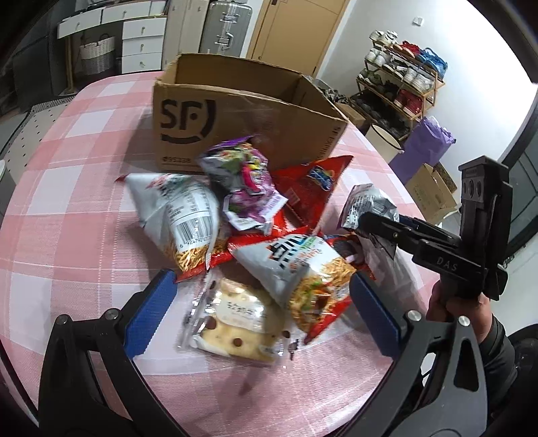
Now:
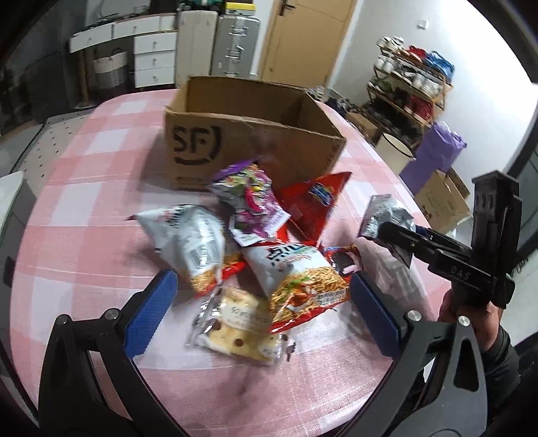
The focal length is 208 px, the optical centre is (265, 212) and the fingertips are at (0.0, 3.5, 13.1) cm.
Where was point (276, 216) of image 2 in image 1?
[272, 200]
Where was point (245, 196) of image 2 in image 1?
[242, 172]
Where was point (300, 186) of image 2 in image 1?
[298, 169]
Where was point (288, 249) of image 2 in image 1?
[292, 243]
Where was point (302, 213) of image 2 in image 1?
[299, 197]
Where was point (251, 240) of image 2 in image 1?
[247, 225]
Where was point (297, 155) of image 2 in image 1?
[295, 135]
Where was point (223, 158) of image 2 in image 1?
[214, 137]
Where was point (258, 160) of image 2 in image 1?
[253, 138]
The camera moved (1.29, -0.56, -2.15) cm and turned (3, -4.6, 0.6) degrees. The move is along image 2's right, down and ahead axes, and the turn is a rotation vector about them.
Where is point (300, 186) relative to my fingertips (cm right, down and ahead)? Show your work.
Same point in image 1: (298, 169)
Lens distortion: small
Corrected for the turn = (298, 169) rotated by (-3, 4.6, -0.6) degrees = (315, 179)
Parallax in x = 315 - 300 = 15 px
Pixels from centre = 315 - 265 = 50 px
Depth = (focal length × move right - pixels from centre × move ahead) / parallax = (208 × 1.29 - 50 × (-2.15)) / 15 = (268.32 - (-107.5)) / 15 = 375.82 / 15 = 25.1 cm
Right of the camera ≈ 4.4 cm
Down from the camera ≈ -3.2 cm
Offset = (right, down, depth) - fingertips = (4.4, -3.2, 25.1) - (0.0, 3.5, 13.1) = (4.4, -6.7, 12.0) cm
Is that point where the fingertips would close? no
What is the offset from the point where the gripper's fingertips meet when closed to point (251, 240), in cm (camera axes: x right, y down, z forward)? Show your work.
Same point in image 1: (247, 225)
Lens distortion: small
Corrected for the turn = (247, 225) rotated by (-3, 4.6, -0.6) degrees = (264, 236)
Parallax in x = 264 - 251 = 13 px
Pixels from centre = 264 - 265 = -1 px
Depth = (focal length × move right - pixels from centre × move ahead) / parallax = (208 × 1.29 - (-1) × (-2.15)) / 13 = (268.32 - 2.15) / 13 = 266.17 / 13 = 20.5 cm
Right of the camera = (x - centre x) × depth / focal length = (251 - 265) × 20.5 / 208 = -1.4 cm
Down from the camera = (y - centre y) × depth / focal length = (240 - 212) × 20.5 / 208 = 2.8 cm
Offset = (right, down, depth) - fingertips = (-1.4, 2.8, 20.5) - (0.0, 3.5, 13.1) = (-1.4, -0.7, 7.4) cm
Is that point where the fingertips would close? no
